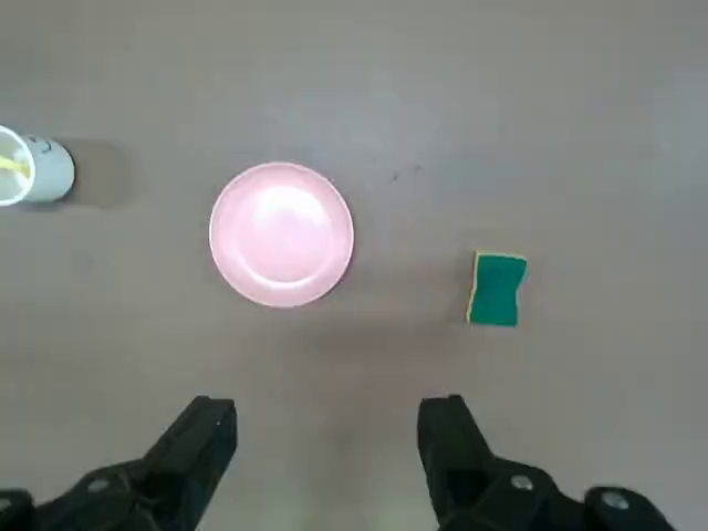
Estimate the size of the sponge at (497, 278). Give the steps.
Real size: about 10.5 cm
Endpoints: (491, 324), (501, 253)
Size in pixels = sqrt((501 - 491)^2 + (324 - 253)^2) = 72 px
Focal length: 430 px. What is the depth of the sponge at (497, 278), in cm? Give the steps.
Distance = focal length * real size / size in pixels = 430 * 10.5 / 72 = 62.7 cm
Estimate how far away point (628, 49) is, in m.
0.564
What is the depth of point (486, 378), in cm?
64.2
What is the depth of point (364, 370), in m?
0.642
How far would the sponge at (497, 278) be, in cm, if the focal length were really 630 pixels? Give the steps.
Distance = focal length * real size / size in pixels = 630 * 10.5 / 72 = 91.9 cm
